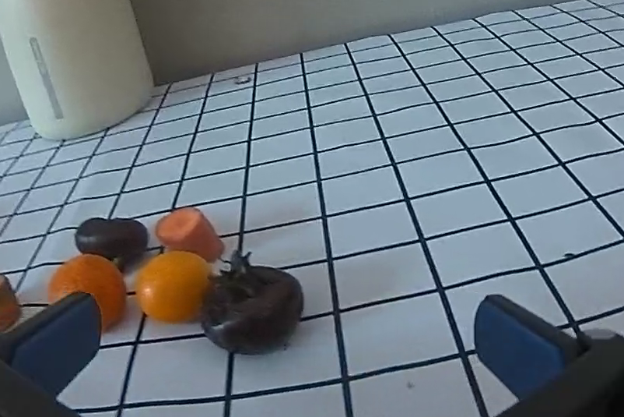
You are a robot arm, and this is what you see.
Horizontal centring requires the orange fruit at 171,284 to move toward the right.
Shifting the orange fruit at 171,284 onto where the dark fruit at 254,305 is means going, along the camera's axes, 3.8 cm right, 0.4 cm down and 2.1 cm back.
